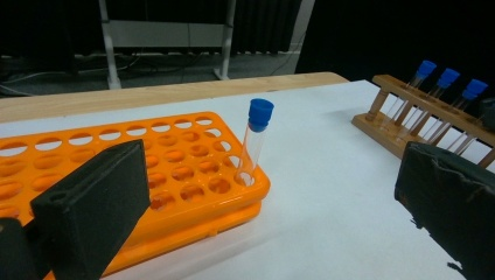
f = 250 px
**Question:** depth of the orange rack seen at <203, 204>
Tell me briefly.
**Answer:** Maybe 18.3cm.

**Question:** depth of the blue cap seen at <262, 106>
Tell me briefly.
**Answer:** Maybe 17.1cm.

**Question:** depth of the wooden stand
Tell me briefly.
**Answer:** Maybe 40.5cm.

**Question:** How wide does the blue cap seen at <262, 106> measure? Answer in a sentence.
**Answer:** That'd be about 1.4cm.

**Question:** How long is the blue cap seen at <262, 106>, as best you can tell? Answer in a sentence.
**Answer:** I'd guess 2.3cm.

